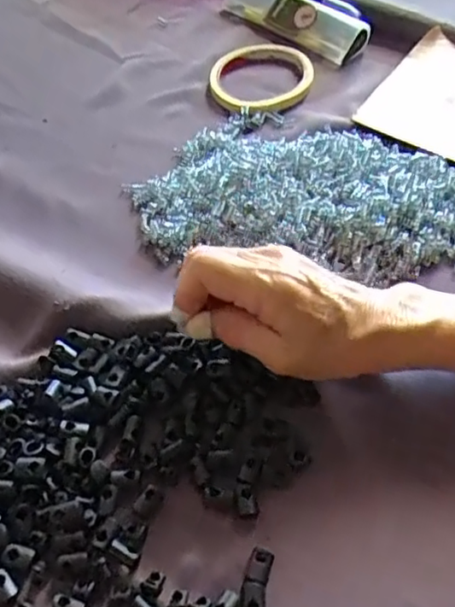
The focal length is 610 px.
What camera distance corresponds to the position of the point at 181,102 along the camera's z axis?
0.509m

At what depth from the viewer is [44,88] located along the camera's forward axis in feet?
1.755

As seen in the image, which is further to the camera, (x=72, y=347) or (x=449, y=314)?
(x=72, y=347)

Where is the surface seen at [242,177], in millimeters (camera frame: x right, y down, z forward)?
(11, -92, 435)

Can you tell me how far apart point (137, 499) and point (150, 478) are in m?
0.012

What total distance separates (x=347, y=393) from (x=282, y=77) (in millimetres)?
319

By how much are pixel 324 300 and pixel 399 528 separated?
0.379 ft

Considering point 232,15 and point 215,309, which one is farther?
point 232,15

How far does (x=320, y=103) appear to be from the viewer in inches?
19.87

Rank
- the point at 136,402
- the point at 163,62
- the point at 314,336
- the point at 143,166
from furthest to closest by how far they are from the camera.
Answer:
the point at 163,62 > the point at 143,166 > the point at 136,402 > the point at 314,336

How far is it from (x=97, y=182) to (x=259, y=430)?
0.237 meters

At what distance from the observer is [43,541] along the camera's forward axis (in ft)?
0.995

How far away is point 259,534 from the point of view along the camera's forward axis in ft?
0.990

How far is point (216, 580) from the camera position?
0.291 meters

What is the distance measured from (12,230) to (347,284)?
0.243 meters

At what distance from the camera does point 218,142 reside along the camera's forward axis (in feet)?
1.537

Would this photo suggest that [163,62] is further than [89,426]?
Yes

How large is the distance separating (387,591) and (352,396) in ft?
0.316

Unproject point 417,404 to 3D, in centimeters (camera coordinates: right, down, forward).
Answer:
(10.7, 5.6, 34.3)

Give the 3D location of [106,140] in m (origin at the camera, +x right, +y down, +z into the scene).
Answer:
(-0.100, -0.135, 0.491)

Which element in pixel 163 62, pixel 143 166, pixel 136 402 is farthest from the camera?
pixel 163 62

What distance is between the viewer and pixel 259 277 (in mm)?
295

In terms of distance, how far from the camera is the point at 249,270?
299 mm
